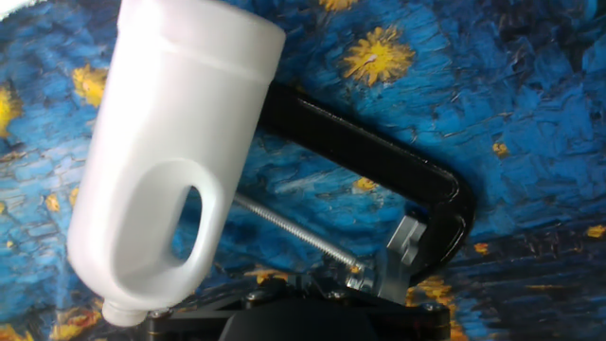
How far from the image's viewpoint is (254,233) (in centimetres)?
45.0

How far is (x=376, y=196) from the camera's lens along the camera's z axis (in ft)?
1.379

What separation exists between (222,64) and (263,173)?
14.7cm

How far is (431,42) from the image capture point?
14.74 inches

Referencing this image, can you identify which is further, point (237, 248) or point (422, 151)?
point (237, 248)

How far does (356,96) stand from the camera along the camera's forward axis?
398mm

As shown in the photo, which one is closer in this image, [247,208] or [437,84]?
[437,84]

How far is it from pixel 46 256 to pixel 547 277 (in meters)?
0.544

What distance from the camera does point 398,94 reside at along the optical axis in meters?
0.389

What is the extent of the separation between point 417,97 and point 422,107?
0.036ft

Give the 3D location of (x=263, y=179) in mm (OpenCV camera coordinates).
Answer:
(-43, 13, 433)

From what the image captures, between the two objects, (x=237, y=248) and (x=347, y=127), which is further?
(x=237, y=248)

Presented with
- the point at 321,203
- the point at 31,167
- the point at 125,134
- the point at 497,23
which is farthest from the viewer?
the point at 31,167

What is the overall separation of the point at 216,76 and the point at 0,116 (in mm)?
304

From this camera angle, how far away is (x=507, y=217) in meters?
0.404

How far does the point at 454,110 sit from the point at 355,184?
11.3 centimetres

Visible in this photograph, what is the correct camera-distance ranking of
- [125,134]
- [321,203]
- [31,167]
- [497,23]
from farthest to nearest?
[31,167]
[321,203]
[497,23]
[125,134]

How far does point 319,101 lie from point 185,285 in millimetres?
202

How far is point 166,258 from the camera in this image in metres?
0.376

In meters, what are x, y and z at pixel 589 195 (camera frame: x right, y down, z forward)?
(0.256, 0.026, 0.387)

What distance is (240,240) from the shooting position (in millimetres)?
455

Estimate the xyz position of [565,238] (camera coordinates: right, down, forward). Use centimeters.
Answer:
(24.2, 6.7, 40.1)

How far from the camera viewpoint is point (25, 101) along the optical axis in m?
0.454
